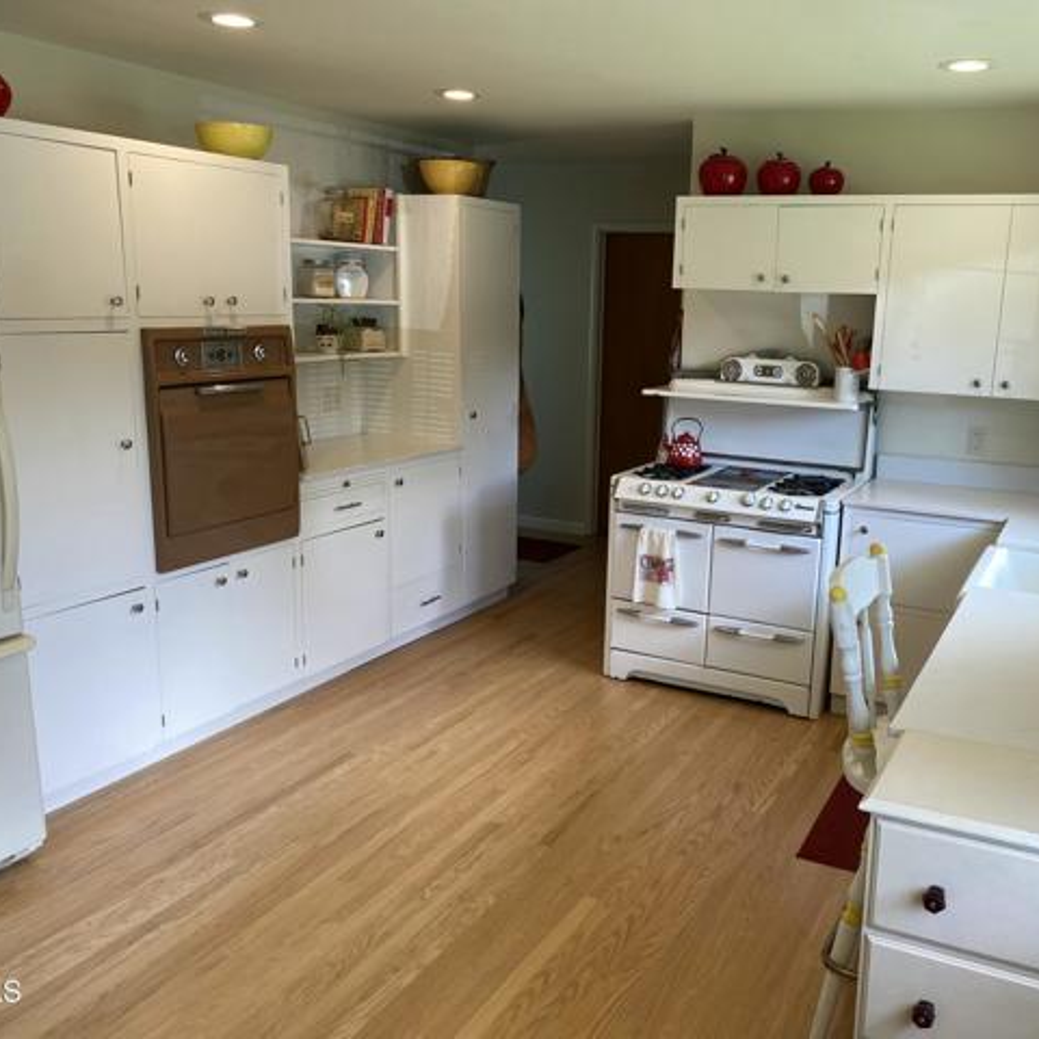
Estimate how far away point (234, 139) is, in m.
3.781
